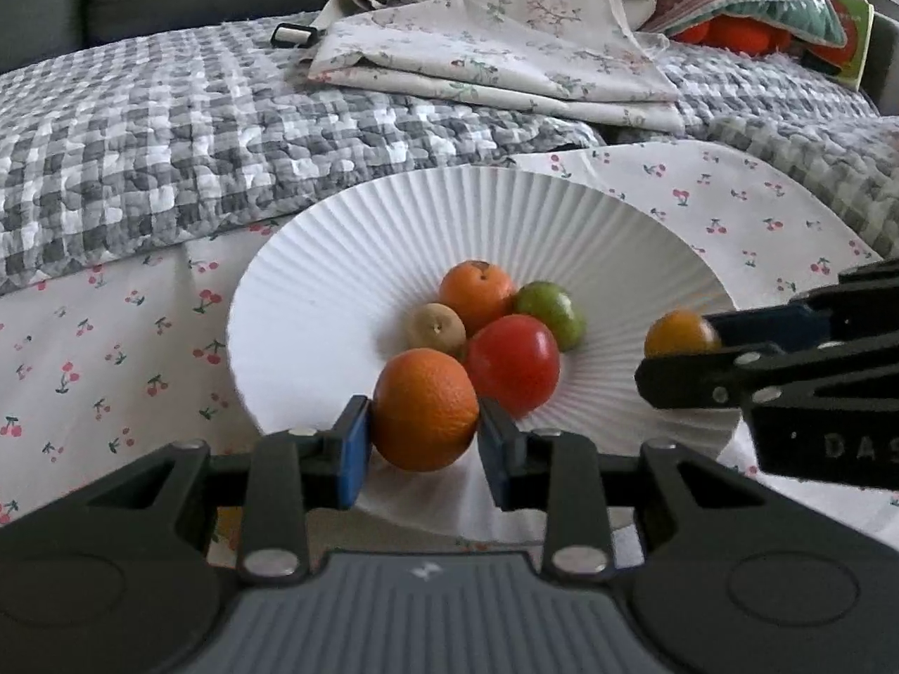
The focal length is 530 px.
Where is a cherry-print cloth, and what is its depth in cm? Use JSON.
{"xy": [19, 398], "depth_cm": 20.3}
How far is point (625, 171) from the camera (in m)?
0.34
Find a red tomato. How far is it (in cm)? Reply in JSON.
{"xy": [511, 363], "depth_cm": 19.4}
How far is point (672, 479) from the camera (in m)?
0.08
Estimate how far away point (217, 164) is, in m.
0.31
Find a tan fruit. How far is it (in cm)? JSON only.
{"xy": [433, 325], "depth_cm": 21.7}
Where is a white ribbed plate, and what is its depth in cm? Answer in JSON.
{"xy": [324, 296], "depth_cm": 22.9}
